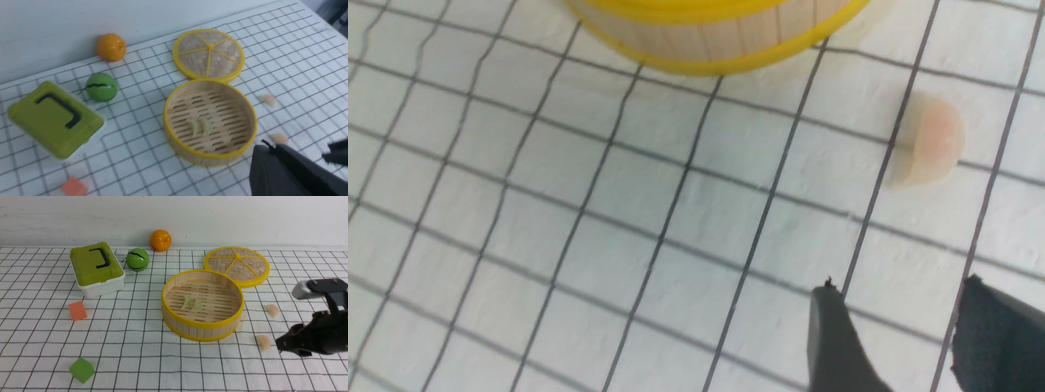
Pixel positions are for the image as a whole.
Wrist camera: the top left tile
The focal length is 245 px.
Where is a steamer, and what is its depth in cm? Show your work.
Position in the image: (208, 157)
Opposite edges: (171, 94), (245, 151)
Size in the image = √((245 - 171)² + (151 - 94)²) = 93 px
Physical size ≈ 21.6 cm
Depth = focal length × physical size / size in the image = 245 × 21.6 / 93 = 56.9 cm
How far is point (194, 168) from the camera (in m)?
0.578
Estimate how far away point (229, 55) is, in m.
0.749
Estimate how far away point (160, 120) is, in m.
0.641
